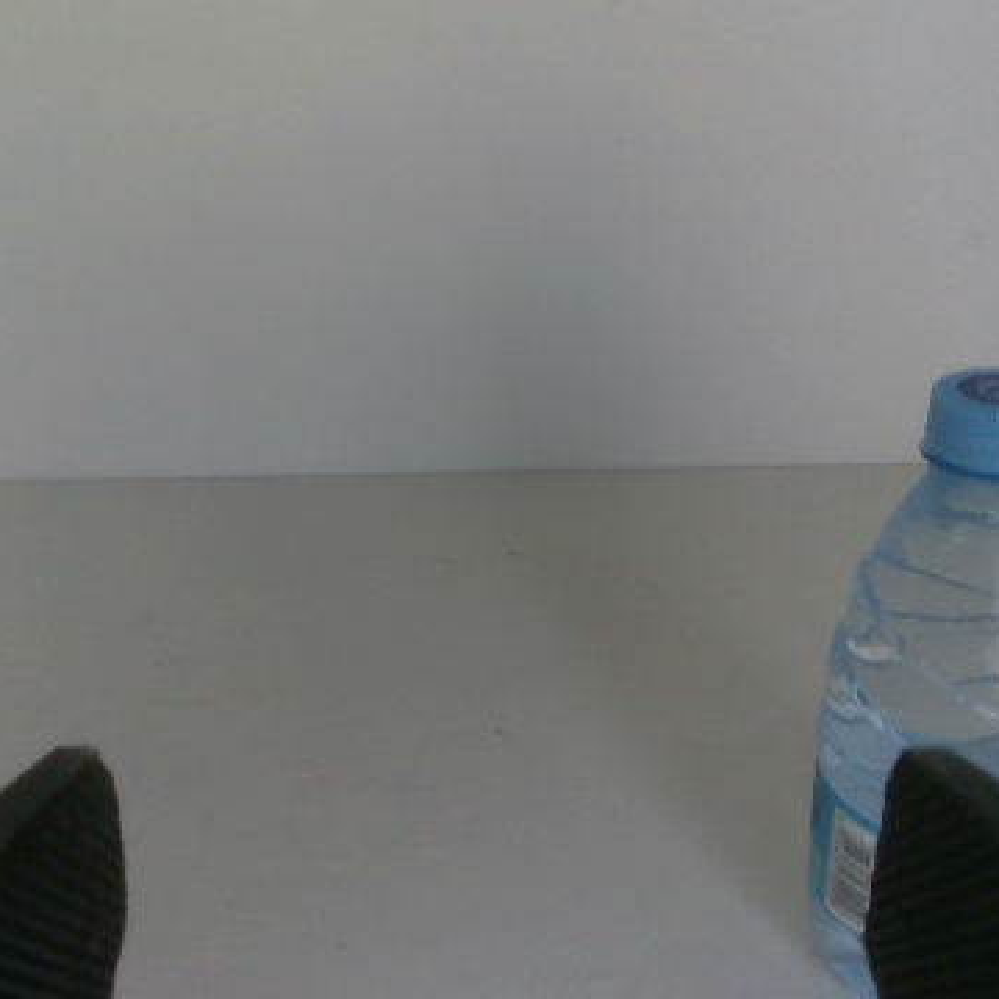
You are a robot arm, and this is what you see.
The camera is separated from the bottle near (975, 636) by 10.6 in.
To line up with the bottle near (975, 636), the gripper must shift right.
